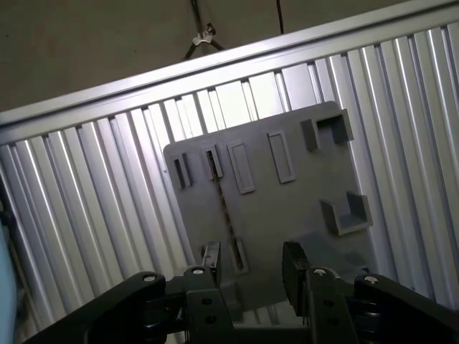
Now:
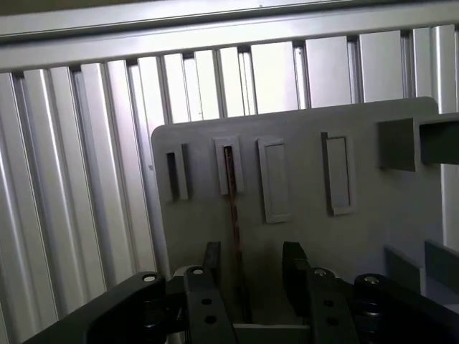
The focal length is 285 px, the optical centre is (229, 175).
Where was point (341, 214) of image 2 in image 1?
[286, 182]
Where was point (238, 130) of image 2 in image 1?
[214, 140]
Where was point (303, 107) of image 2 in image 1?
[253, 119]
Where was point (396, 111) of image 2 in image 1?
[311, 113]
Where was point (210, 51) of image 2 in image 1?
[191, 95]
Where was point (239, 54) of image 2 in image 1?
[209, 93]
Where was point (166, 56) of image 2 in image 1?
[164, 102]
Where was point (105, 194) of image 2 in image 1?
[140, 192]
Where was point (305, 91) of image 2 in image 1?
[254, 109]
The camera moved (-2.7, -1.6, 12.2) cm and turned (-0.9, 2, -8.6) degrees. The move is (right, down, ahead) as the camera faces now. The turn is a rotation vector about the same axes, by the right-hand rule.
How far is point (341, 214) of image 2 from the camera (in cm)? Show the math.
Same point in image 1: (286, 182)
Lens distortion: small
Corrected for the turn = (286, 182) rotated by (0.9, -2, 8.6) degrees = (274, 185)
Disparity in x = 274 - 341 = -67 px
Pixels from centre = 274 - 229 = 45 px
Depth = (focal length * move right - pixels from centre * move ahead) / disparity = (285 * (-2.7) - 45 * 12.2) / (-67) = (-769.5 - 549) / (-67) = -1318.5 / (-67) = 19.7 cm
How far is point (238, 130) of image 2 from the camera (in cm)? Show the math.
Same point in image 1: (214, 140)
Lens distortion: small
Corrected for the turn = (214, 140) rotated by (0.9, -2, 8.6) degrees = (210, 133)
Disparity in x = 210 - 238 = -28 px
Pixels from centre = 210 - 229 = -19 px
Depth = (focal length * move right - pixels from centre * move ahead) / disparity = (285 * (-2.7) - (-19) * 12.2) / (-28) = (-769.5 - (-231.8)) / (-28) = -537.7 / (-28) = 19.2 cm
